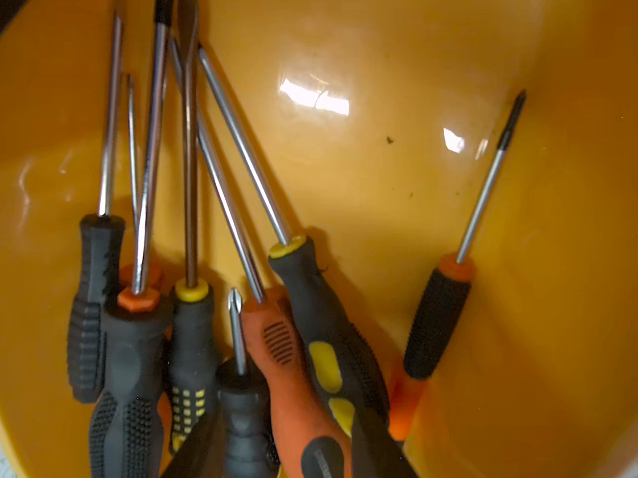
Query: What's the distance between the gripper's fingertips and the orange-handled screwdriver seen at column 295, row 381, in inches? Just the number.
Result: 1.4
